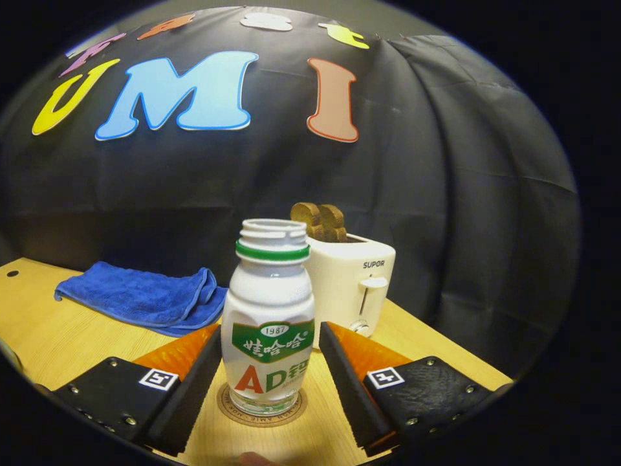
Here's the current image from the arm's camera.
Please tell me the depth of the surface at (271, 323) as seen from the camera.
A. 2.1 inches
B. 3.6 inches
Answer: B. 3.6 inches
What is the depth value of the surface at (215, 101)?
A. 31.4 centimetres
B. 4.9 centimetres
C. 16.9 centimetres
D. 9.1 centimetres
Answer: A. 31.4 centimetres
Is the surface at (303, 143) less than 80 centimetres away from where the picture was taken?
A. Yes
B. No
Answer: A. Yes
